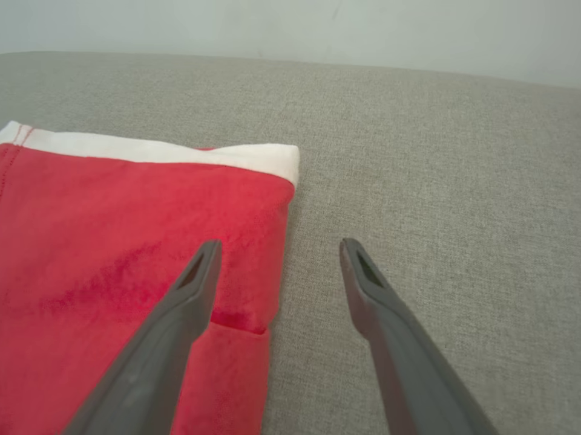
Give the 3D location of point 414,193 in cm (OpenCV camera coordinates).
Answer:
(7.9, -1.5, 18.9)

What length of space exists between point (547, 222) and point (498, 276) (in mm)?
53

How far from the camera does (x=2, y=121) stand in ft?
0.903

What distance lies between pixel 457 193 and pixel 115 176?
0.197 metres

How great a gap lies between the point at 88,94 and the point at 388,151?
28.5 centimetres

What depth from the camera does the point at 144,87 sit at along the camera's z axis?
0.293 metres

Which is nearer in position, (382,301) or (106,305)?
(382,301)

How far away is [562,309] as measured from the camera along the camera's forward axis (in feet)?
0.464

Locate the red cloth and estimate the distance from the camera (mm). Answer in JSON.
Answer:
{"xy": [85, 266], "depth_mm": 134}

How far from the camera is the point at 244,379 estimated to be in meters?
0.120

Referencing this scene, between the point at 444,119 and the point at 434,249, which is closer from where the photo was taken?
the point at 434,249

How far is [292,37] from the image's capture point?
0.445 meters

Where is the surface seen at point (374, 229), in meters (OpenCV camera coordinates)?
(0.050, 0.007, 0.176)

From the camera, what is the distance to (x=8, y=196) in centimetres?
14.4

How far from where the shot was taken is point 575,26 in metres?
0.339

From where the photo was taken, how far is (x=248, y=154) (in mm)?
153

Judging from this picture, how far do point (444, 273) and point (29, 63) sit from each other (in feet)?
1.654

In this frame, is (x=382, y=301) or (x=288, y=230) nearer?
(x=382, y=301)
